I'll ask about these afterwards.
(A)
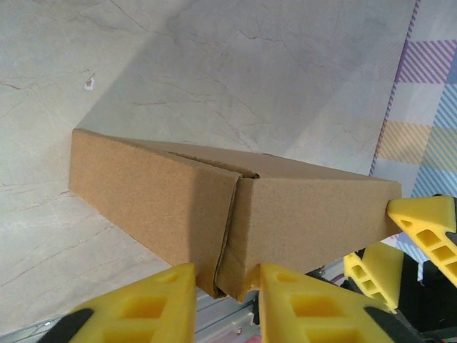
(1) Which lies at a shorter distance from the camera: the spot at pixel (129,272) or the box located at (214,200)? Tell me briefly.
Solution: The nearer one is the box located at (214,200).
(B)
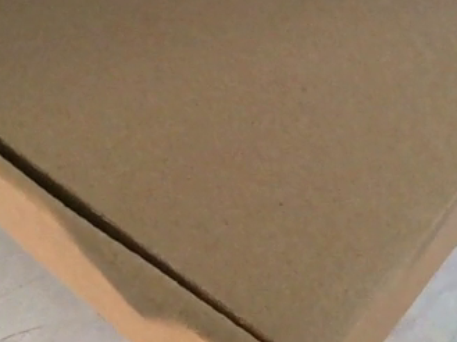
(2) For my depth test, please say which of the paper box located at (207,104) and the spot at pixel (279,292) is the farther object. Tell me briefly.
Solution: The paper box located at (207,104) is the more distant one.
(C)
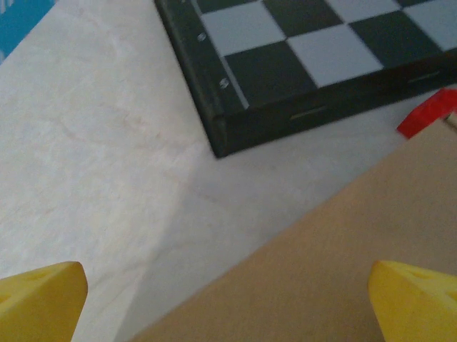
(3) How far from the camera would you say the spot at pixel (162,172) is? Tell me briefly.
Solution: Maybe 17.0cm.
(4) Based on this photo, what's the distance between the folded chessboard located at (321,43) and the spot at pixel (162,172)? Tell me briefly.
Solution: That's roughly 12.1cm.
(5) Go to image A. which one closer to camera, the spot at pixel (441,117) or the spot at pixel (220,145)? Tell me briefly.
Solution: The spot at pixel (220,145) is the nearer one.
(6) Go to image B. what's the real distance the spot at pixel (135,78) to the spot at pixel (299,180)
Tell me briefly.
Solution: 4.7cm
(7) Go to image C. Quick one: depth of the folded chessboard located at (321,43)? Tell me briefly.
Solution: Roughly 16.1cm from the viewpoint.
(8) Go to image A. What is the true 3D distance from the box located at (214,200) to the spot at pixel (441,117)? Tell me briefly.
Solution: My estimate is 68.3cm.
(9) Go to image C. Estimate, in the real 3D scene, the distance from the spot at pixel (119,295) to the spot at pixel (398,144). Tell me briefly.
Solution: roughly 18.4cm
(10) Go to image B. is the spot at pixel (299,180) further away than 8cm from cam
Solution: yep
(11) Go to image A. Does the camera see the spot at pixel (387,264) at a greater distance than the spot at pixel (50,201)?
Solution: yep
